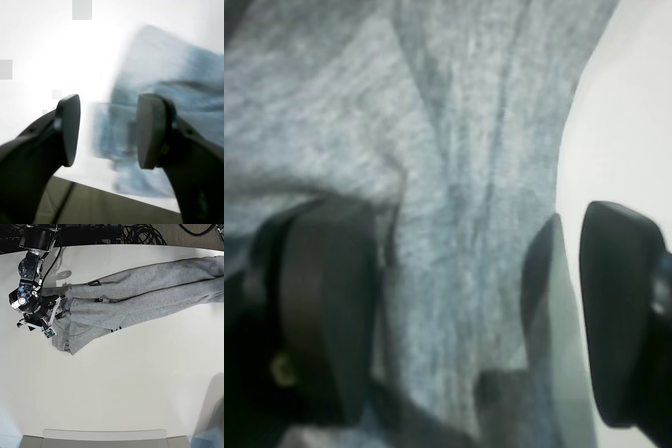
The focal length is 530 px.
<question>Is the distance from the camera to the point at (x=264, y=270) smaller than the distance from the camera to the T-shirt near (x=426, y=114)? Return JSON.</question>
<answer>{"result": true}</answer>
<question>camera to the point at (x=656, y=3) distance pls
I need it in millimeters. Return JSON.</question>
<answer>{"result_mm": 135}</answer>
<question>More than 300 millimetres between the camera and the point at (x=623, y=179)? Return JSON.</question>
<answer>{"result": false}</answer>
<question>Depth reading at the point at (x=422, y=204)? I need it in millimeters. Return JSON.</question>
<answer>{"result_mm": 108}</answer>
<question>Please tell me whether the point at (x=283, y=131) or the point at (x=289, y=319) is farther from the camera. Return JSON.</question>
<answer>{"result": "point at (x=283, y=131)"}</answer>
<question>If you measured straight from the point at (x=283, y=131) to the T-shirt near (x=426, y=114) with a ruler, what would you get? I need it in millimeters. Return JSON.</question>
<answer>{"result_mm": 28}</answer>
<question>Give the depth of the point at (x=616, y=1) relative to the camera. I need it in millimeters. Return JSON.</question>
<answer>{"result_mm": 122}</answer>
